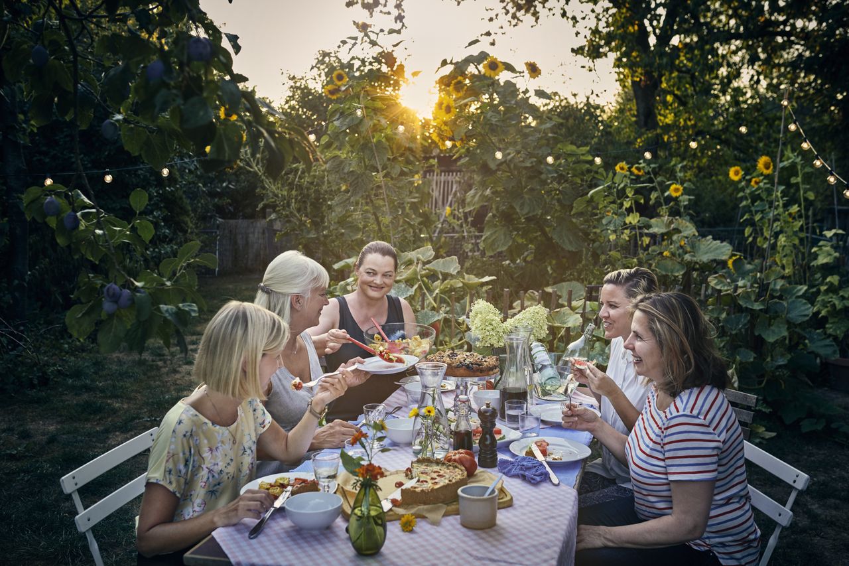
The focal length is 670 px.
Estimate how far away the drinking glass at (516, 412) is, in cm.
252.9
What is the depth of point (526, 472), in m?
2.066
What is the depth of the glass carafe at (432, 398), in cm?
222.3
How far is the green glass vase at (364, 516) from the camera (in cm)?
154.3
